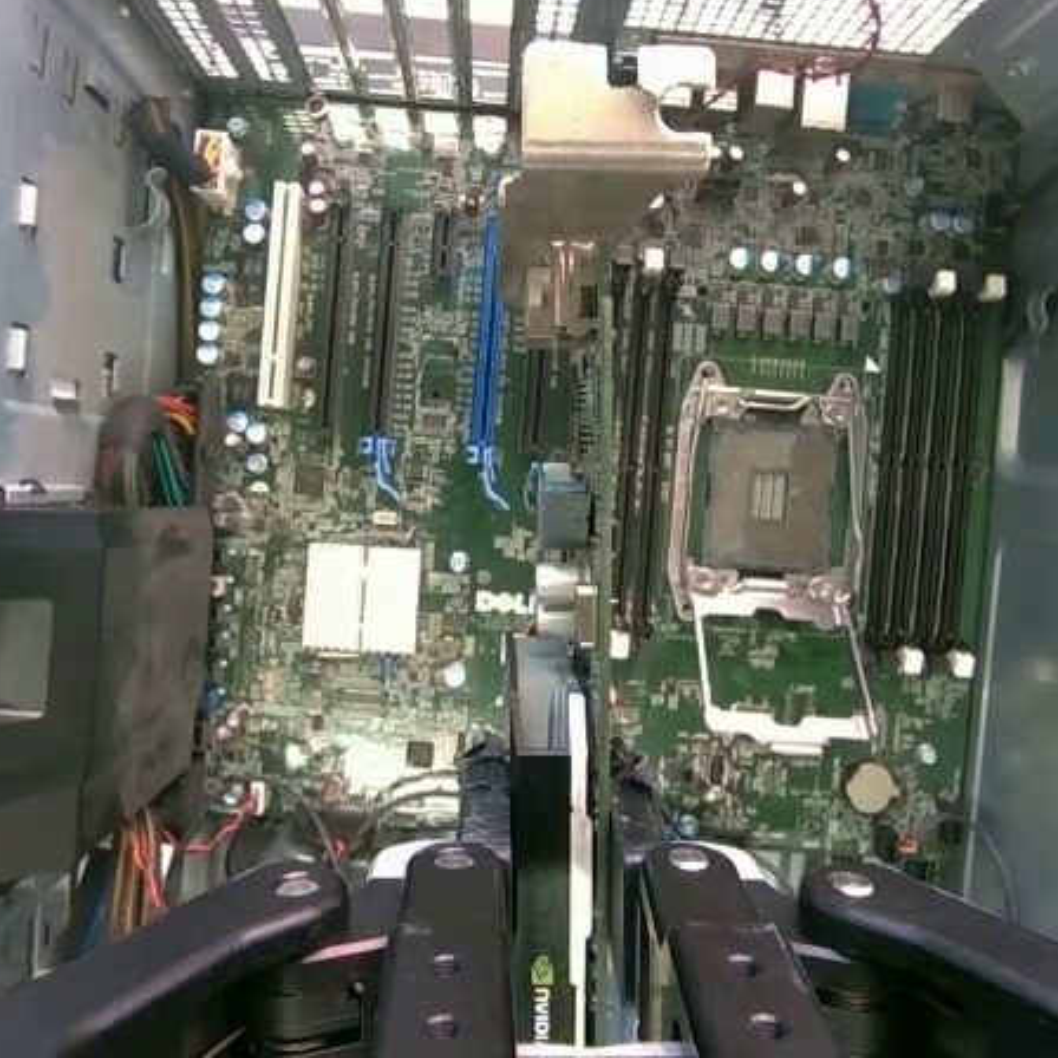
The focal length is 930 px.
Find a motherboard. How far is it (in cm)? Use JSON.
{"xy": [797, 362], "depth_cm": 37.0}
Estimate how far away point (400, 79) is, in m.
0.345
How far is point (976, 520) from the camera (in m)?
0.373
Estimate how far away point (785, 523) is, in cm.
37.0
